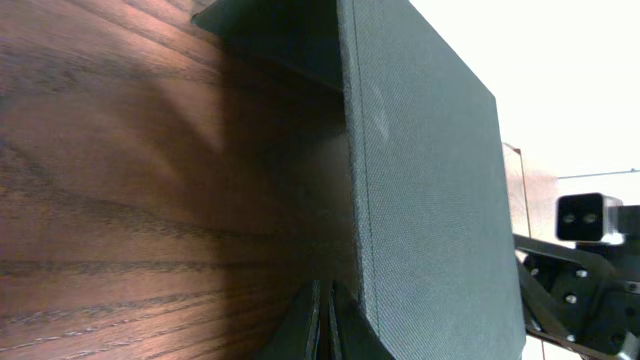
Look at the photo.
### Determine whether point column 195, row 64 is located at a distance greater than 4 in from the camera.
yes

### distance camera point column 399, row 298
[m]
I'd estimate 0.094 m.

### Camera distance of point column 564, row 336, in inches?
About 8.8 in.

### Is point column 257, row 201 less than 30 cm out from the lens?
yes

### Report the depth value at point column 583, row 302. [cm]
Its depth is about 22.6 cm.

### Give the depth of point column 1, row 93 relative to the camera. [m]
Point column 1, row 93 sits about 0.092 m away.

